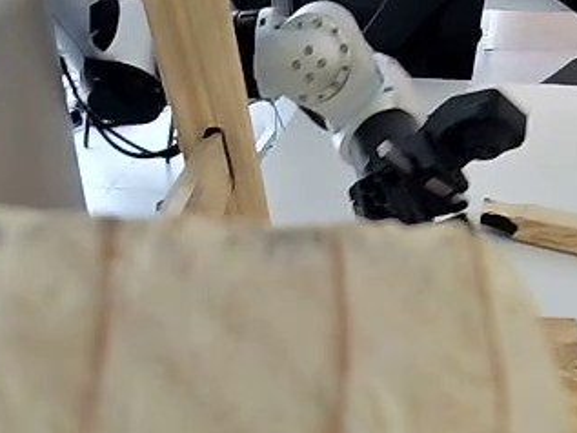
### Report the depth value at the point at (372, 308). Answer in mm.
53 millimetres

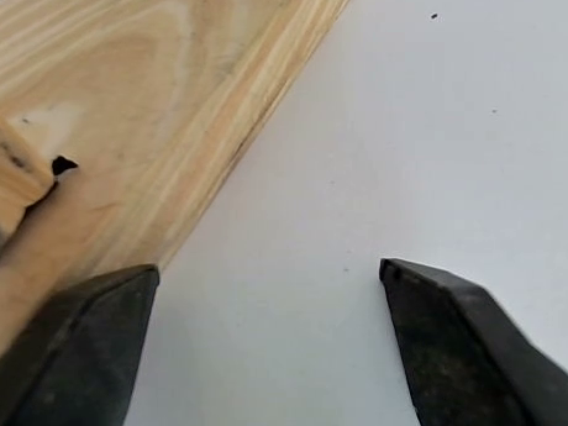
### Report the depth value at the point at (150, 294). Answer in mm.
88 millimetres

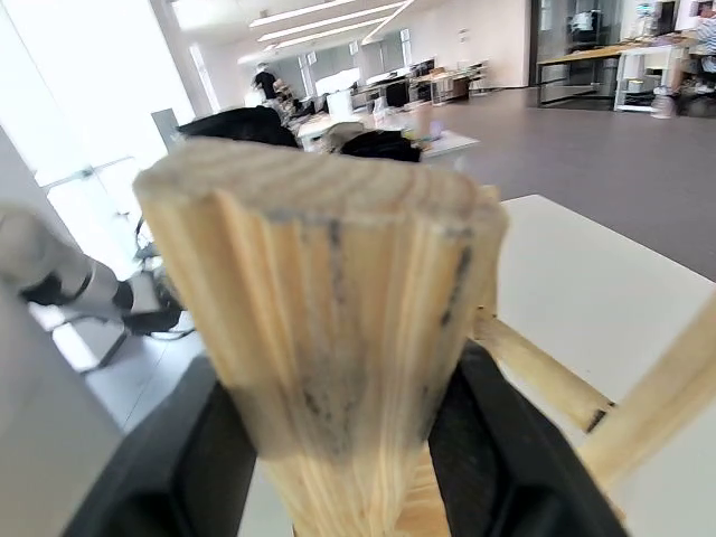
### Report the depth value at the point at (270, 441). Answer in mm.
77 millimetres

